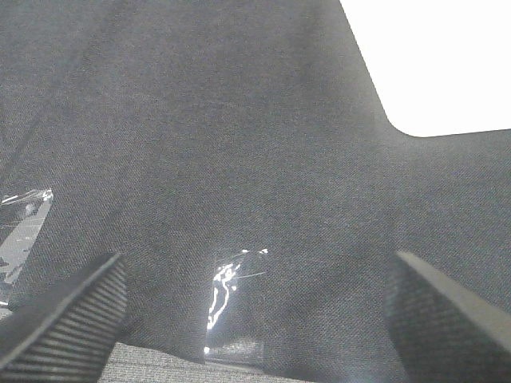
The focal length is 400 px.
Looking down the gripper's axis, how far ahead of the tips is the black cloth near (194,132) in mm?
314 millimetres.
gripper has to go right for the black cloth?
No.
